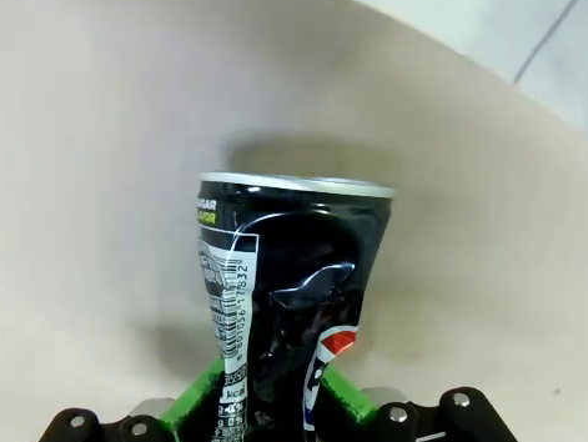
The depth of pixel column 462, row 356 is 16.1 cm.
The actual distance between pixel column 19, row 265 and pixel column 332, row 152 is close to 11.9 cm.
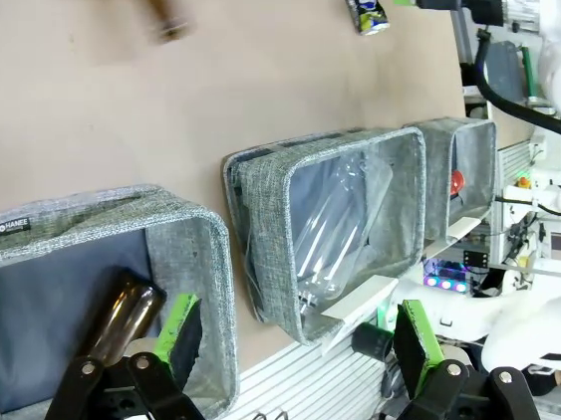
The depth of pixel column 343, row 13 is 51.9 cm.
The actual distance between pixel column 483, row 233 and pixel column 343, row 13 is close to 172.4 cm.
